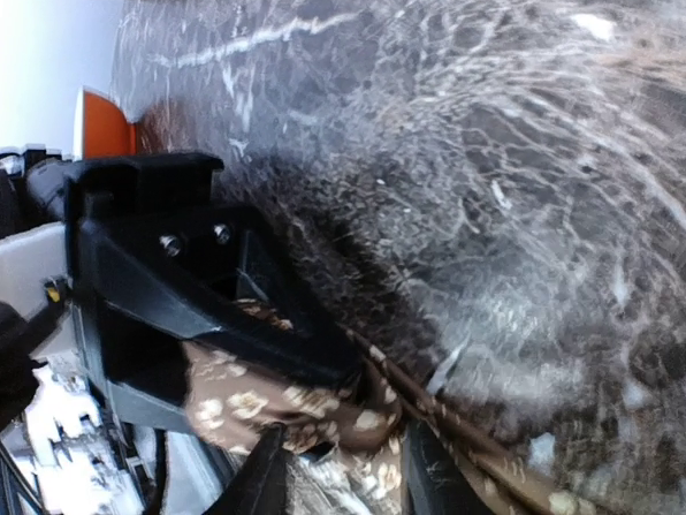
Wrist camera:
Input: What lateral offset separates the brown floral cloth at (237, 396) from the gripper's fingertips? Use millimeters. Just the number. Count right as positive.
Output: -28
